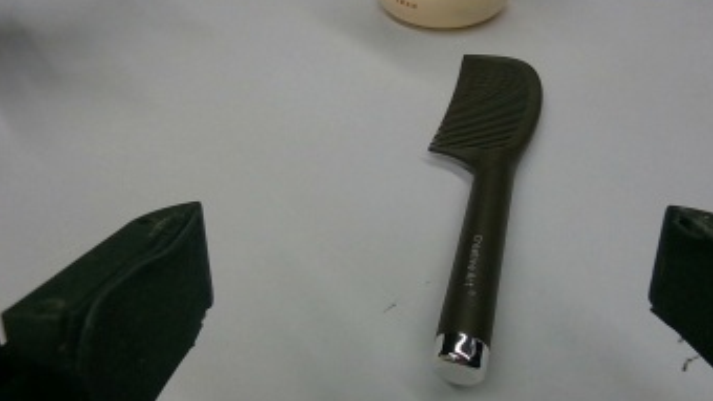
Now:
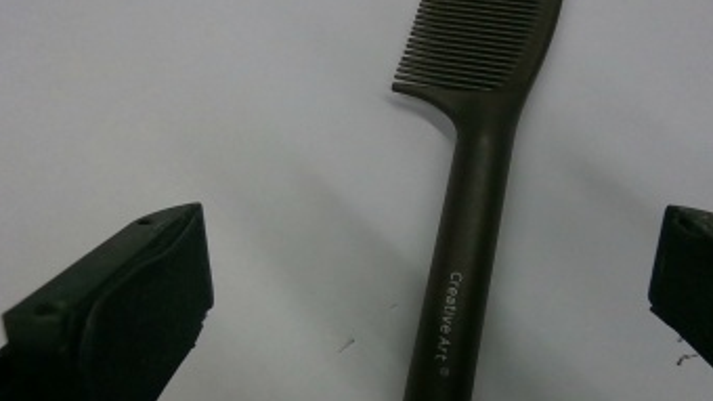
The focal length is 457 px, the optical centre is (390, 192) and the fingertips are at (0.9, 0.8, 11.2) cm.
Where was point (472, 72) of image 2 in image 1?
[482, 138]
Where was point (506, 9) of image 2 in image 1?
[503, 108]
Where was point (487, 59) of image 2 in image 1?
[492, 131]
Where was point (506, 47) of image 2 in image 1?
[504, 127]
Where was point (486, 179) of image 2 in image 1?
[494, 191]
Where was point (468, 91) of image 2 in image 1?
[480, 148]
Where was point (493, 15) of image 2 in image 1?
[495, 112]
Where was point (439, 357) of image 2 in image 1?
[467, 285]
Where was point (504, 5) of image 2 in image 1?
[502, 106]
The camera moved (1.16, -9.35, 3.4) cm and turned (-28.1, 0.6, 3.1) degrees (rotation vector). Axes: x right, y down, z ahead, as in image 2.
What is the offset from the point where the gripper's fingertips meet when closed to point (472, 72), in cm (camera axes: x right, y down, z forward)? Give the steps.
In image 1: (482, 138)
Lens distortion: small
With the camera's turn undone = (482, 138) rotated by (28.1, -0.6, -3.1) degrees = (485, -132)
Disparity in y = -132 - 72 = -204 px
Pixels from centre = -132 - 192 = -324 px
Depth = (focal length * move down - pixels from centre * move ahead) / disparity = (457 * (-9.35) - (-324) * 3.4) / (-204) = (-4272.95 - (-1101.6)) / (-204) = -3171.35 / (-204) = 15.5 cm
Right of the camera = (x - centre x) * depth / focal length = (472 - 390) * 15.5 / 457 = 2.8 cm
Down from the camera = (y - centre y) * depth / focal length = (72 - 192) * 15.5 / 457 = -4.1 cm
From the fingertips = (right, down, depth) - fingertips = (2.8, -4.1, 15.5) - (0.9, 0.8, 11.2) = (1.9, -4.9, 4.3) cm
Is that point where the fingertips would close? no
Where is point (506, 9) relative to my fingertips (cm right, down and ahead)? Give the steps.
In image 1: (503, 108)
Lens distortion: small
With the camera's turn undone = (503, 108) rotated by (28.1, -0.6, -3.1) degrees = (513, -179)
Disparity in y = -179 - 9 = -188 px
Pixels from centre = -179 - 192 = -371 px
Depth = (focal length * move down - pixels from centre * move ahead) / disparity = (457 * (-9.35) - (-371) * 3.4) / (-188) = (-4272.95 - (-1261.4)) / (-188) = -3011.55 / (-188) = 16.0 cm
Right of the camera = (x - centre x) * depth / focal length = (506 - 390) * 16.0 / 457 = 4.1 cm
Down from the camera = (y - centre y) * depth / focal length = (9 - 192) * 16.0 / 457 = -6.4 cm
From the fingertips = (right, down, depth) - fingertips = (4.1, -6.4, 16.0) - (0.9, 0.8, 11.2) = (3.2, -7.2, 4.8) cm
Is that point where the fingertips would close? no
